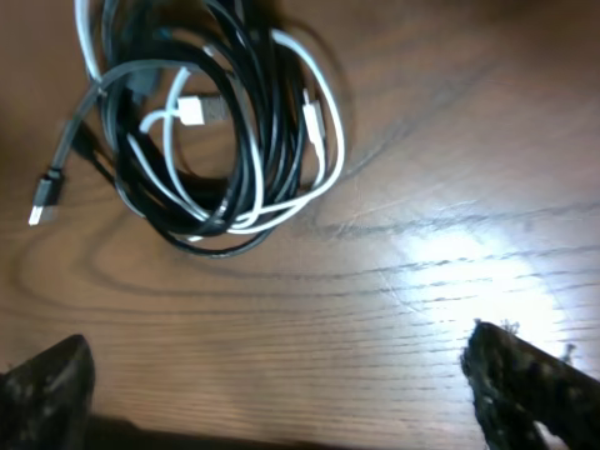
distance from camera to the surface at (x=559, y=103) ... 155 millimetres.
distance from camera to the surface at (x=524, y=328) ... 191 millimetres.
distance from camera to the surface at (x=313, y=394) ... 257 millimetres.
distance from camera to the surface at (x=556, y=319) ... 184 millimetres.
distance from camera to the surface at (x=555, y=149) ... 161 millimetres.
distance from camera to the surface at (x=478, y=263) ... 188 millimetres.
